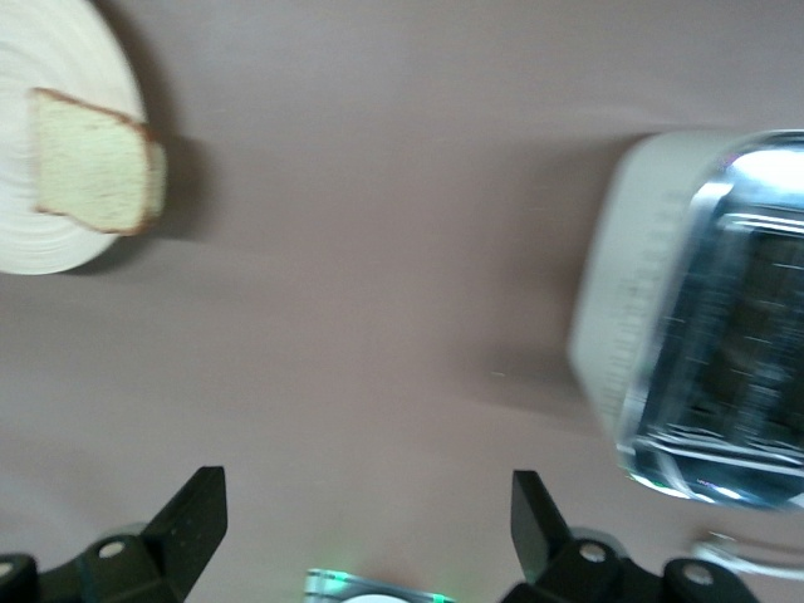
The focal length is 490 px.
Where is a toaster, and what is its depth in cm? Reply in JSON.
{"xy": [704, 325], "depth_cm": 29.6}
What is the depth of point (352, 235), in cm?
48.7
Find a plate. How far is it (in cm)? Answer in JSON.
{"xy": [62, 37], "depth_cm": 43.9}
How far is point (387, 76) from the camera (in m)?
0.436
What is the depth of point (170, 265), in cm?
51.9
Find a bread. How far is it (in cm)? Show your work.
Location: (87, 165)
Edges: (73, 220), (111, 109)
Size in the image = sqrt((111 - 73)^2 + (220 - 109)^2) = 117 px
Actual size ≈ 11.7 cm
Distance = focal length * actual size / size in the image = 490 * 11.7 / 117 = 49.0 cm
